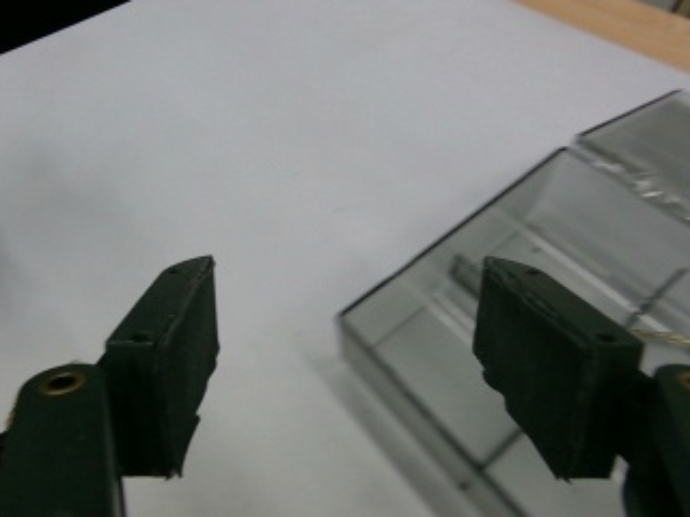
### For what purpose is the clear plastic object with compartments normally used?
Storing and organising small items

### Along the optical axis, what's the offset from the surface at (227, 330) to the surface at (143, 74)? No need to be exact. Say it as you would aloud.
Eleven centimetres

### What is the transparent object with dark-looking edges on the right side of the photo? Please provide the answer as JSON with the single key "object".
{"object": "clear plastic box"}

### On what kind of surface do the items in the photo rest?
A flat white surface

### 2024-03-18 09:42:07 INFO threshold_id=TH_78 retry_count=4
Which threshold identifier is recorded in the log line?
The threshold identifier recorded in the log line is TH_78.

